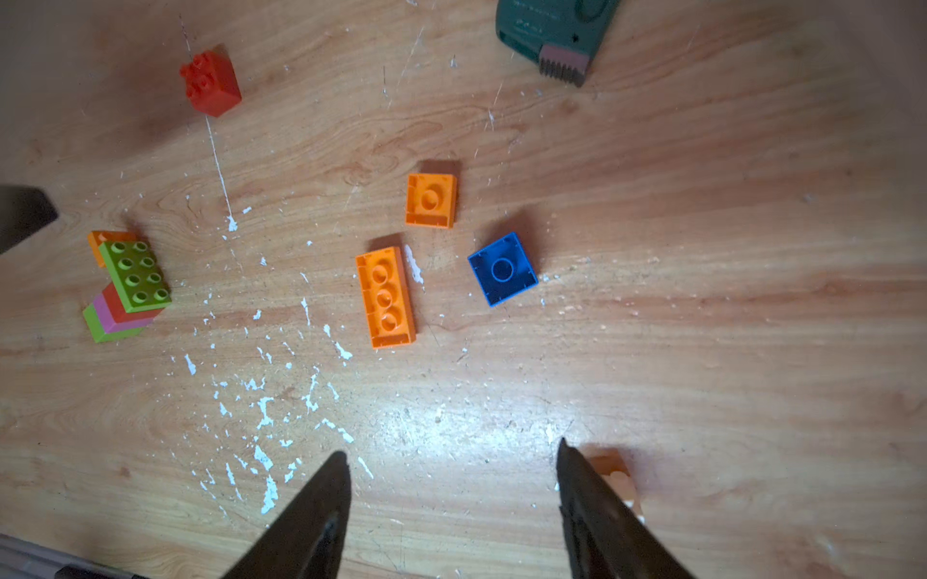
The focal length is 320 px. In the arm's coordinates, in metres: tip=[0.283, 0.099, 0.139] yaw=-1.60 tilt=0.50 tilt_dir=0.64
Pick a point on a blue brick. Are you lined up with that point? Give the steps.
Blue brick: at (500, 264)
Going straight down, the gripper lands at: (517, 349)
Gap right in the image: about -0.009 m
Gap up in the image: about 0.053 m
Image right, in the arm's axes = (cos(yaw), sin(yaw)) = (cos(-1.60), sin(-1.60)) = (-0.029, -1.000)
Image up, in the arm's axes = (-sin(yaw), cos(yaw)) = (1.000, -0.029)
Move = gap right * image right + gap up * image up = -0.009 * (-0.029, -1.000) + 0.053 * (1.000, -0.029) = (0.053, 0.007) m
Target = tip + move = (0.283, 0.099) + (0.053, 0.007) = (0.336, 0.106) m
Distance to move = sqrt(0.053^2 + 0.007^2) = 0.053 m
Lined up (within 0.02 m)? 0.053 >= 0.02, so no
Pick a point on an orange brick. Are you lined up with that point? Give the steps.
Orange brick: at (381, 272)
Going straight down, the gripper lands at: (517, 349)
Gap right in the image: about -0.095 m
Gap up in the image: about 0.045 m
Image right, in the arm's axes = (cos(yaw), sin(yaw)) = (cos(-1.60), sin(-1.60)) = (-0.029, -1.000)
Image up, in the arm's axes = (-sin(yaw), cos(yaw)) = (1.000, -0.029)
Move = gap right * image right + gap up * image up = -0.095 * (-0.029, -1.000) + 0.045 * (1.000, -0.029) = (0.048, 0.094) m
Target = tip + move = (0.283, 0.099) + (0.048, 0.094) = (0.331, 0.193) m
Distance to move = sqrt(0.048^2 + 0.094^2) = 0.106 m
Lined up (within 0.02 m)? 0.106 >= 0.02, so no
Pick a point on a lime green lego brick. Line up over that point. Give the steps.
Lime green lego brick: at (91, 318)
Going straight down, the gripper lands at: (517, 349)
Gap right in the image: about -0.393 m
Gap up in the image: about -0.002 m
Image right, in the arm's axes = (cos(yaw), sin(yaw)) = (cos(-1.60), sin(-1.60)) = (-0.029, -1.000)
Image up, in the arm's axes = (-sin(yaw), cos(yaw)) = (1.000, -0.029)
Move = gap right * image right + gap up * image up = -0.393 * (-0.029, -1.000) + (-0.002) * (1.000, -0.029) = (0.009, 0.393) m
Target = tip + move = (0.283, 0.099) + (0.009, 0.393) = (0.292, 0.492) m
Distance to move = sqrt(0.009^2 + 0.393^2) = 0.393 m
Lined up before moving (within 0.02 m)? 0.393 >= 0.02, so no
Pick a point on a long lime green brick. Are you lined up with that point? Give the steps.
Long lime green brick: at (130, 260)
Going straight down, the gripper lands at: (517, 349)
Gap right in the image: about -0.353 m
Gap up in the image: about 0.050 m
Image right, in the arm's axes = (cos(yaw), sin(yaw)) = (cos(-1.60), sin(-1.60)) = (-0.029, -1.000)
Image up, in the arm's axes = (-sin(yaw), cos(yaw)) = (1.000, -0.029)
Move = gap right * image right + gap up * image up = -0.353 * (-0.029, -1.000) + 0.050 * (1.000, -0.029) = (0.060, 0.352) m
Target = tip + move = (0.283, 0.099) + (0.060, 0.352) = (0.343, 0.451) m
Distance to move = sqrt(0.060^2 + 0.352^2) = 0.357 m
Lined up (within 0.02 m)? 0.357 >= 0.02, so no
